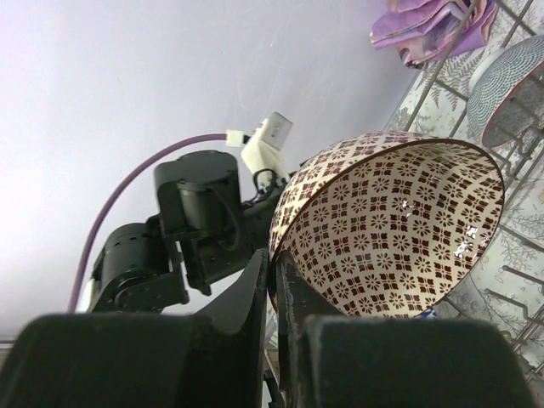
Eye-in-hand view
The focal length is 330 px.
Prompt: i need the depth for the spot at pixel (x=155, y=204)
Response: 24 in

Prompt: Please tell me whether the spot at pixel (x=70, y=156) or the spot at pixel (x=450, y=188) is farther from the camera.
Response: the spot at pixel (x=70, y=156)

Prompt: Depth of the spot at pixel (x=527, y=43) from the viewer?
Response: 12 in

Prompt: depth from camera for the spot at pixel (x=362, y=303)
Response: 7 in

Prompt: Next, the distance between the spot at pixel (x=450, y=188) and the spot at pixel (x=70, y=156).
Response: 22 in

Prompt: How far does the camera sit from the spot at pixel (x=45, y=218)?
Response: 23 in

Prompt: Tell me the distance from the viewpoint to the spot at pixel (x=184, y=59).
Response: 20 in

